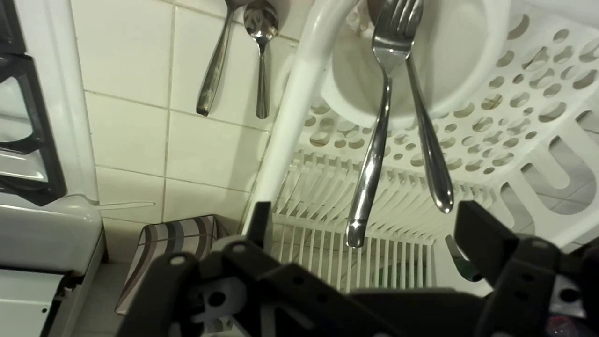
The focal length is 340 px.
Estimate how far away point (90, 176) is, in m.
0.450
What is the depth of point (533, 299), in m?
0.084
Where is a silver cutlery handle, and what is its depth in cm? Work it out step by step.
Pixel: (435, 167)
Edges: (408, 55), (446, 213)
Apparent span = √((446 − 408)² + (213 − 55)²) = 163 px
Actual span ≈ 11.5 cm
Depth = focal length × actual span ÷ apparent span = 340 × 11.5 ÷ 163 = 24.0 cm
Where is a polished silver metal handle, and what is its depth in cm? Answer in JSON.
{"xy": [263, 99], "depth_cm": 35.9}
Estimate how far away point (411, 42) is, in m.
0.237
